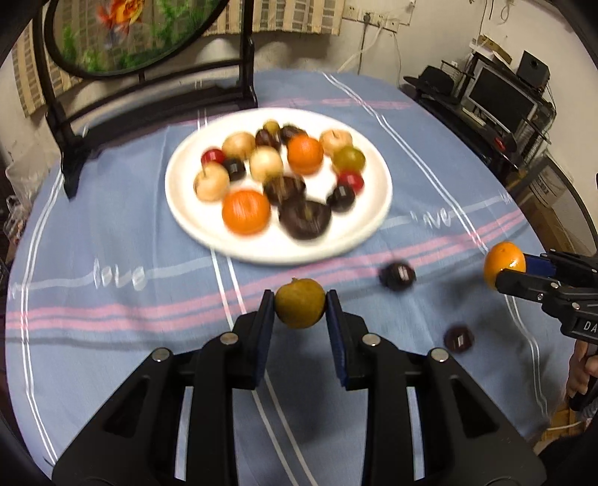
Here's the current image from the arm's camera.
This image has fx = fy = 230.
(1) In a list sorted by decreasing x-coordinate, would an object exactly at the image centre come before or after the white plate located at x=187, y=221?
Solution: before
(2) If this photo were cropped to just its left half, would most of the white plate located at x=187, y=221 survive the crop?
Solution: yes
